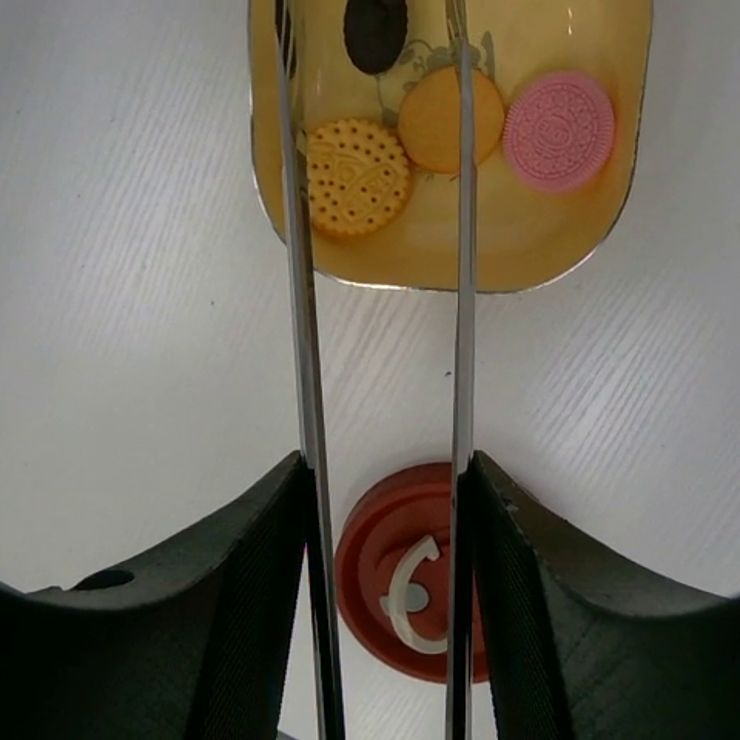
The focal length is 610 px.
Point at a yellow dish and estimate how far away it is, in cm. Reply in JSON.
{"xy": [532, 235], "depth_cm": 24.6}
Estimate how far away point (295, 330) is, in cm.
28.4
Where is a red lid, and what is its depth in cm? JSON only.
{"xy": [406, 507], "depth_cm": 29.1}
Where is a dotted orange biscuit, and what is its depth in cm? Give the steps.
Pixel: (358, 162)
Edge pixels: (356, 119), (361, 234)
Size in pixels = √((361 − 356)² + (234 − 119)²) = 115 px
Real size ≈ 4.6 cm
Distance = focal length × real size ÷ size in pixels = 610 × 4.6 ÷ 115 = 24.4 cm
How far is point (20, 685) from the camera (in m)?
0.038
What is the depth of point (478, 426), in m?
0.288
